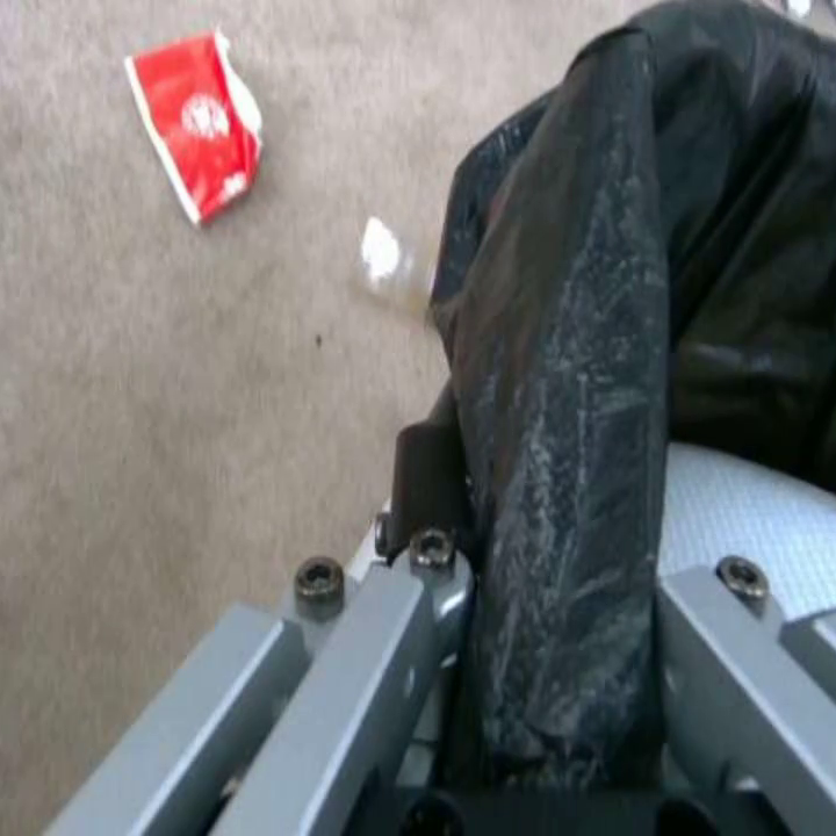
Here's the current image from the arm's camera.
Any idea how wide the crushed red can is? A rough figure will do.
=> around 98 millimetres
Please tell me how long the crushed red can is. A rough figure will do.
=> around 150 millimetres
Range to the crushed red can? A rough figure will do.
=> around 541 millimetres
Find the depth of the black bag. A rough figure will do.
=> around 173 millimetres
